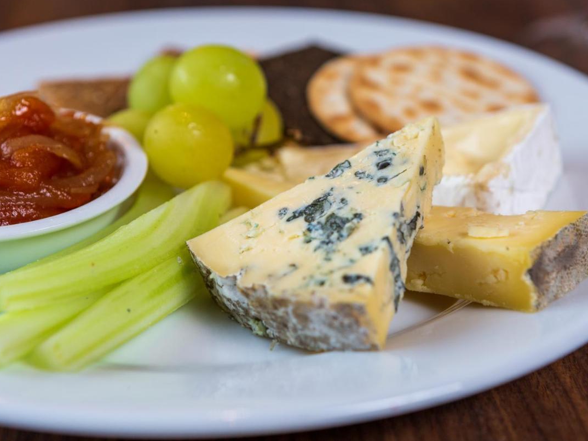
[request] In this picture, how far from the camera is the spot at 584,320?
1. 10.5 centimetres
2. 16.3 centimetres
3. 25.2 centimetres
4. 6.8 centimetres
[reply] 3
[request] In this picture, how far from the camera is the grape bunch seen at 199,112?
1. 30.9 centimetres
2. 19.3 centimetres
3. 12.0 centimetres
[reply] 1
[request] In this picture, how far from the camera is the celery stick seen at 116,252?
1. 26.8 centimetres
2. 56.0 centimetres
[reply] 1
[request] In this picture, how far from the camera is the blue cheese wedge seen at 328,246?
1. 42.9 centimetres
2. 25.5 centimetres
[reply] 2
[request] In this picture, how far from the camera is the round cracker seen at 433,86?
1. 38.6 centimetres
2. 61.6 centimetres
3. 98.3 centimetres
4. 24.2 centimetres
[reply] 1
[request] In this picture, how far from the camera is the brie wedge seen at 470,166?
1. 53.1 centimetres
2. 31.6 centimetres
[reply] 2
